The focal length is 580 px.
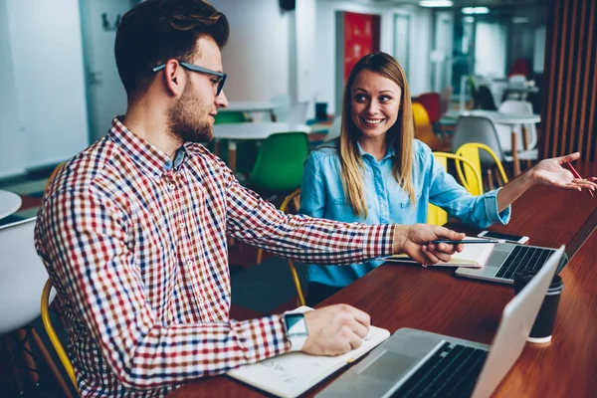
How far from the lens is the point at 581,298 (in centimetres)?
125

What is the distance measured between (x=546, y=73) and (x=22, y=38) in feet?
18.3

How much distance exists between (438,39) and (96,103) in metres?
13.0

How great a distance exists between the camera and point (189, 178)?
4.27ft

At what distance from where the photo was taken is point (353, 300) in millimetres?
1255

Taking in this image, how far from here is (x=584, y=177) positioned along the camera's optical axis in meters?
2.52

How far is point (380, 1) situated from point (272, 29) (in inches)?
219

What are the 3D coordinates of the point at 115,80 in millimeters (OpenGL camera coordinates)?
(-2345, 1527, -7449)

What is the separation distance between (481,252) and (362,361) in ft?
2.20

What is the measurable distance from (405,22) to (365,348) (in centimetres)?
1657

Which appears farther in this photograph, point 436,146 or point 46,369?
point 436,146

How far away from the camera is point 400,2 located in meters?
15.2

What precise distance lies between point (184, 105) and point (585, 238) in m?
1.23

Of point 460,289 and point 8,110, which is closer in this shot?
point 460,289

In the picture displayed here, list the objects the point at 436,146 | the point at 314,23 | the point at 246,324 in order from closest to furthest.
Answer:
the point at 246,324, the point at 436,146, the point at 314,23

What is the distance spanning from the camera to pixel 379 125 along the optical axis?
193cm

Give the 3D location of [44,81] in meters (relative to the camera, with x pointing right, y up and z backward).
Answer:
(-3.02, 1.40, -6.89)

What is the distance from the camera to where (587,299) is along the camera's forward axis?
124 cm

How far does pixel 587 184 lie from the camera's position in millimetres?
1653

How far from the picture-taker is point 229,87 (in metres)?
9.12

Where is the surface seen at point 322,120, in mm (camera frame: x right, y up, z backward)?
(474, 1519, -11281)

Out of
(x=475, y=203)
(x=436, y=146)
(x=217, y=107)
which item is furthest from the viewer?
(x=436, y=146)
